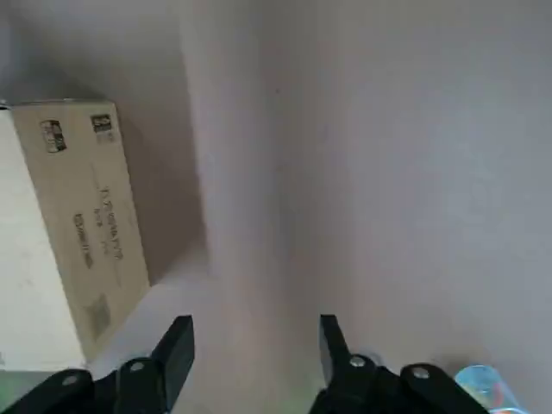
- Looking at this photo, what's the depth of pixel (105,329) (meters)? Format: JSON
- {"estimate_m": 0.493}
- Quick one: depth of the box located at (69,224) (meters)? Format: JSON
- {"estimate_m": 0.420}
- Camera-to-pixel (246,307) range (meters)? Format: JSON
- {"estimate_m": 0.635}
